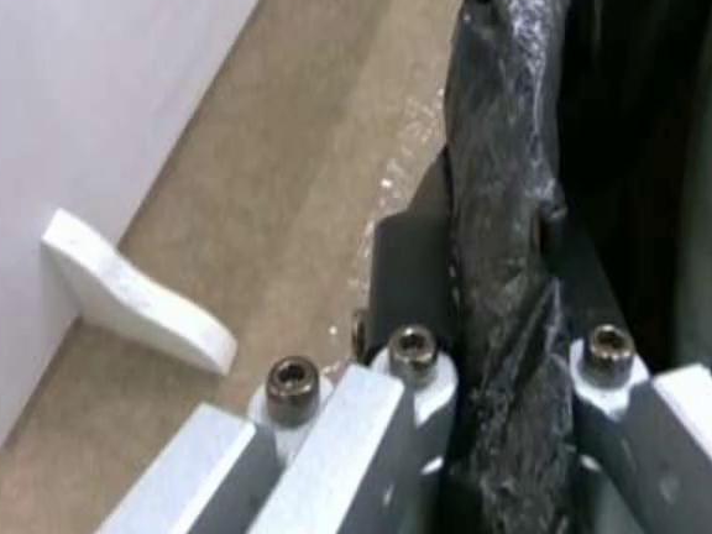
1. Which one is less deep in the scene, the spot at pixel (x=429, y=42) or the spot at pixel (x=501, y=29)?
spot at pixel (x=501, y=29)
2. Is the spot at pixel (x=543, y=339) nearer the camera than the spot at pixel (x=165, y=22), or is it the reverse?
spot at pixel (x=543, y=339)
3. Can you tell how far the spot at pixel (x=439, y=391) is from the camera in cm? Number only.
10
